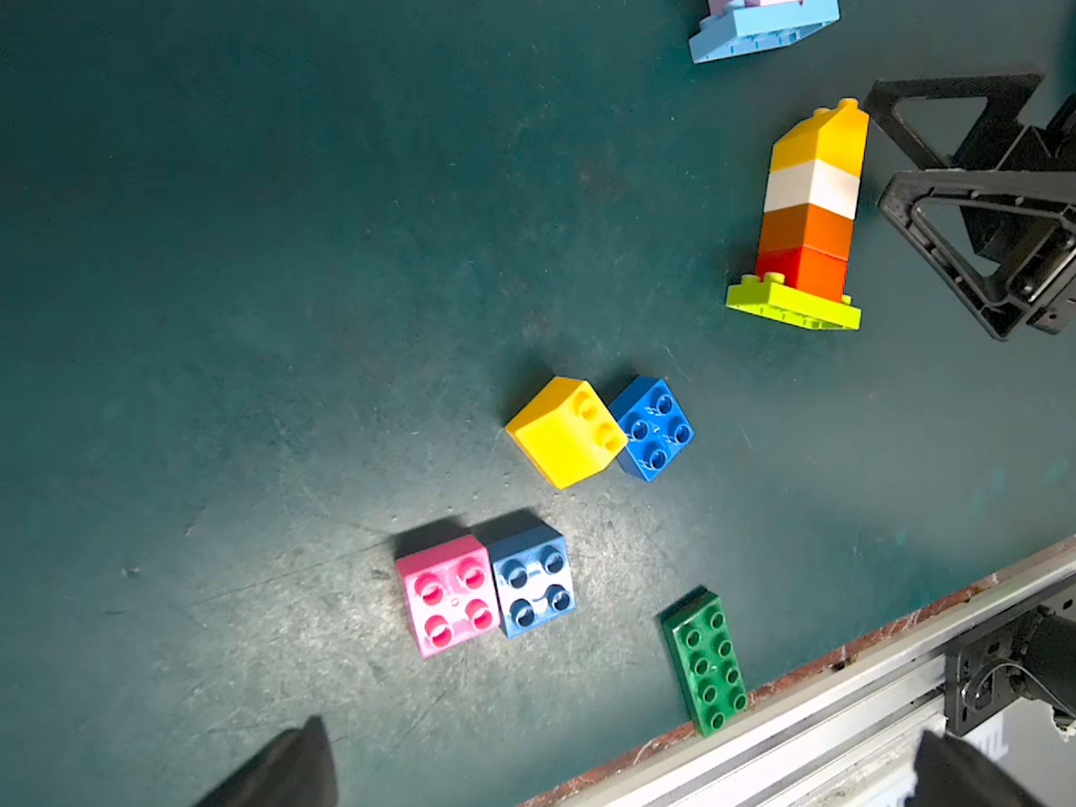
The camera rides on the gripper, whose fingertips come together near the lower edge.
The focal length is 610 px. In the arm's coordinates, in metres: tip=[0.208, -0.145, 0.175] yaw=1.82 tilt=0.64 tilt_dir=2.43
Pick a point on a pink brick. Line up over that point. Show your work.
Pink brick: pixel (447, 580)
Going straight down, the gripper lands at: (403, 523)
Error right in the image ≈ 0.012 m
Error up in the image ≈ -0.019 m
Image right, in the arm's axes = (cos(yaw), sin(yaw)) = (cos(1.82), sin(1.82)) = (-0.247, 0.969)
Image up, in the arm's axes = (-sin(yaw), cos(yaw)) = (-0.969, -0.247)
Move = error right × image right + error up × image up = 0.012 × (-0.247, 0.969) + (-0.019) × (-0.969, -0.247) = (0.015, 0.016) m
Target = tip + move = (0.208, -0.145) + (0.015, 0.016) = (0.223, -0.129) m
Distance to move = √(0.015² + 0.016²) = 0.022 m
Already lined up (within 0.02 m)? 0.022 ≥ 0.02, so no
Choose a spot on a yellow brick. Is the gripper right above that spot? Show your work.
Yellow brick: pixel (563, 428)
Going straight down, the gripper lands at: (403, 523)
Error right in the image ≈ 0.056 m
Error up in the image ≈ 0.032 m
Image right, in the arm's axes = (cos(yaw), sin(yaw)) = (cos(1.82), sin(1.82)) = (-0.247, 0.969)
Image up, in the arm's axes = (-sin(yaw), cos(yaw)) = (-0.969, -0.247)
Move = error right × image right + error up × image up = 0.056 × (-0.247, 0.969) + 0.032 × (-0.969, -0.247) = (-0.045, 0.046) m
Target = tip + move = (0.208, -0.145) + (-0.045, 0.046) = (0.163, -0.099) m
Distance to move = √((-0.045)² + 0.046²) = 0.064 m
Lined up (within 0.02 m)? 0.064 ≥ 0.02, so no
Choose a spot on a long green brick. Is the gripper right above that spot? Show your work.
Long green brick: pixel (697, 630)
Going straight down, the gripper lands at: (403, 523)
Error right in the image ≈ 0.136 m
Error up in the image ≈ -0.070 m
Image right, in the arm's axes = (cos(yaw), sin(yaw)) = (cos(1.82), sin(1.82)) = (-0.247, 0.969)
Image up, in the arm's axes = (-sin(yaw), cos(yaw)) = (-0.969, -0.247)
Move = error right × image right + error up × image up = 0.136 × (-0.247, 0.969) + (-0.070) × (-0.969, -0.247) = (0.034, 0.149) m
Target = tip + move = (0.208, -0.145) + (0.034, 0.149) = (0.242, 0.004) m
Distance to move = √(0.034² + 0.149²) = 0.153 m
Lined up (within 0.02 m)? 0.153 ≥ 0.02, so no
